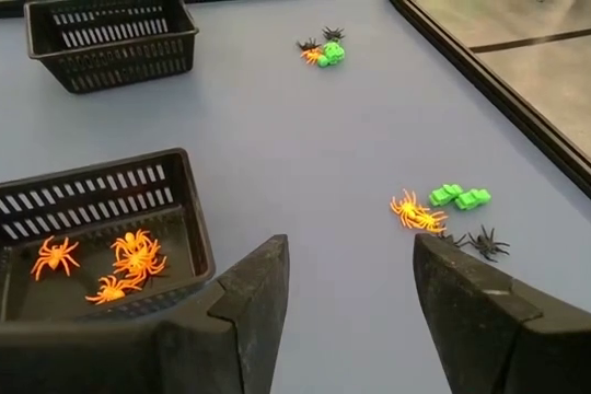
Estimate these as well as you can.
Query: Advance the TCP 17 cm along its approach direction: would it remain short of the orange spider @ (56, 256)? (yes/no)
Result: no
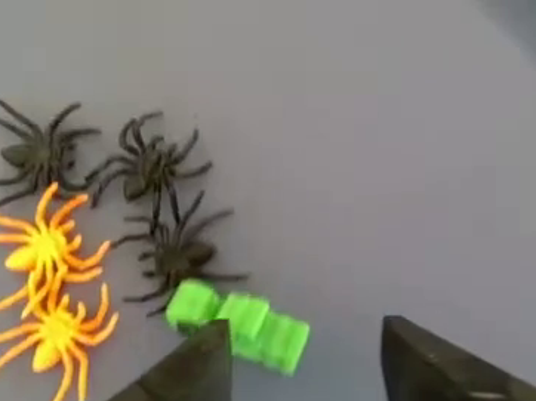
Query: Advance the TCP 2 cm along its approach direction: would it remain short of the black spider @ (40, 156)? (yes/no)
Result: yes
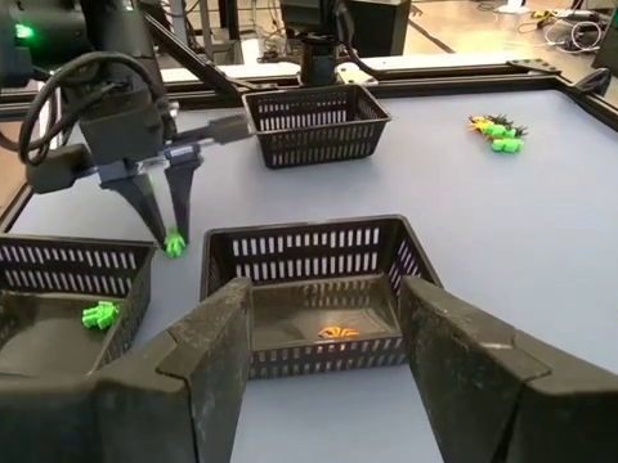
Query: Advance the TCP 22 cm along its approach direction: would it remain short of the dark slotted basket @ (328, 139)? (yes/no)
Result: yes
